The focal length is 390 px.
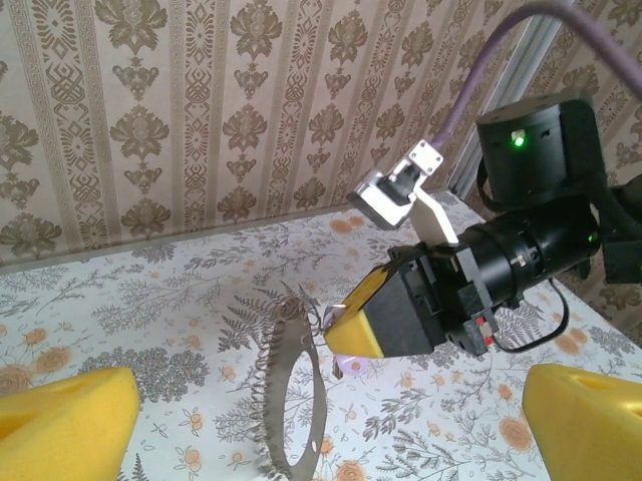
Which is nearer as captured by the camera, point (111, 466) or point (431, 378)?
point (111, 466)

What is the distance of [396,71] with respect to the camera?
64.6cm

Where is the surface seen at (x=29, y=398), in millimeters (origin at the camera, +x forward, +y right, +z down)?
(75, -57, 31)

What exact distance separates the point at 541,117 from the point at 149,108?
0.431 metres

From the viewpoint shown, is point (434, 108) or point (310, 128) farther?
point (434, 108)

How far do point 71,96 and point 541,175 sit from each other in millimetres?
469

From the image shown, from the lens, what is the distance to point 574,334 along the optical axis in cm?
63.5

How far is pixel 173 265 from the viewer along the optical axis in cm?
55.0

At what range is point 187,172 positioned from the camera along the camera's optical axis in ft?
1.848

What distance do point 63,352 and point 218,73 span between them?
1.222 feet

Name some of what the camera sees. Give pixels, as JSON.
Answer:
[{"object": "keyring", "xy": [352, 365]}]

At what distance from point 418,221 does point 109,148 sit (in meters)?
0.407

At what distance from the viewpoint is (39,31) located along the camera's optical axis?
1.241 ft

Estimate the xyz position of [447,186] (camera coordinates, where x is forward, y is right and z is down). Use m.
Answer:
(0.962, 0.304, -0.134)

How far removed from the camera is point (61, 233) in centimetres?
52.2

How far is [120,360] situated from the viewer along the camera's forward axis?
429 mm

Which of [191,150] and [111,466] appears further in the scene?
[191,150]

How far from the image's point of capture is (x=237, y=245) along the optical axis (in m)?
0.610
